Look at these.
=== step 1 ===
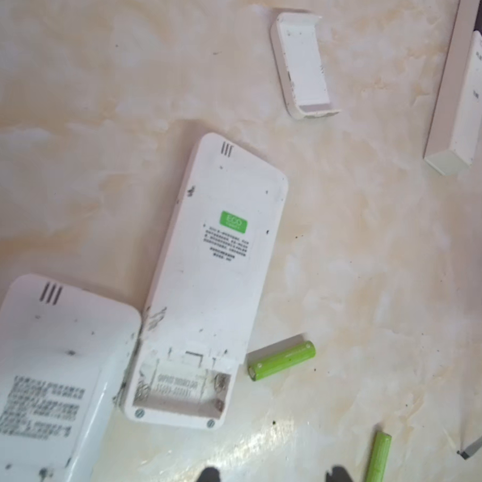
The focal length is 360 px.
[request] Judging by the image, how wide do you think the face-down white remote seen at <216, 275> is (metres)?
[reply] 0.056m
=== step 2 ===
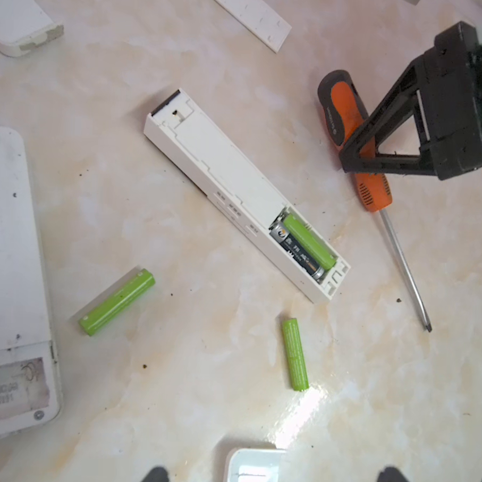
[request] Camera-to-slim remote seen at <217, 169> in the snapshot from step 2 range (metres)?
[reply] 0.214m
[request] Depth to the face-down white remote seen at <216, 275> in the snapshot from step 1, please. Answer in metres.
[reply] 0.180m
